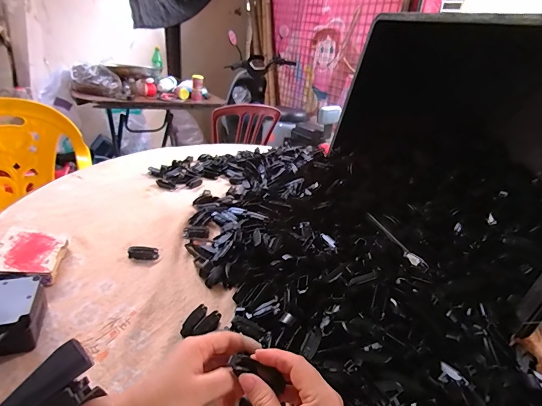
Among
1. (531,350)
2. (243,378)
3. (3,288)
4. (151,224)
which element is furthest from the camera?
(151,224)

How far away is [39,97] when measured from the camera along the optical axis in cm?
187.9

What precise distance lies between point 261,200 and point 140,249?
0.896 ft

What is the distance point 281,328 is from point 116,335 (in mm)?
211

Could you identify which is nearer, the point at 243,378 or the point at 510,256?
the point at 243,378

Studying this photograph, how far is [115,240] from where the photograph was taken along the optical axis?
61.3 centimetres

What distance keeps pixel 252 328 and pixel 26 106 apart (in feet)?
5.062

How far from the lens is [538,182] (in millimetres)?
715

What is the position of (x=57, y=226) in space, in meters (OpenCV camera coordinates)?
(-0.389, 0.043, 0.618)

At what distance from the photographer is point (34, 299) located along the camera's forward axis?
410 millimetres

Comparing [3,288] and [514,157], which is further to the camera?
[514,157]

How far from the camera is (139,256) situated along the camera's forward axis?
57.7cm

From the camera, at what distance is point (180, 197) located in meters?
0.796

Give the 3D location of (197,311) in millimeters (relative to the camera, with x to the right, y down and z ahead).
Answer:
(-102, 150, 472)

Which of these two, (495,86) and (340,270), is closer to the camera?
(340,270)

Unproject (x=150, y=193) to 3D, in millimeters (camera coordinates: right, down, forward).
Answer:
(-280, -21, 792)

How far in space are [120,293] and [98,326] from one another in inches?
2.48

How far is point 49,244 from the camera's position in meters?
0.534

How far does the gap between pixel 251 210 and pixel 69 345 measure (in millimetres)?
466

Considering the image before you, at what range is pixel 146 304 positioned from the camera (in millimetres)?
481

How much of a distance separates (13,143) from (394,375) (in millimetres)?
1667

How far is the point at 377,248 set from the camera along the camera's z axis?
544 mm

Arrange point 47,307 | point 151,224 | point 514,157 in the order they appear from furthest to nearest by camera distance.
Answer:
point 514,157 > point 151,224 > point 47,307
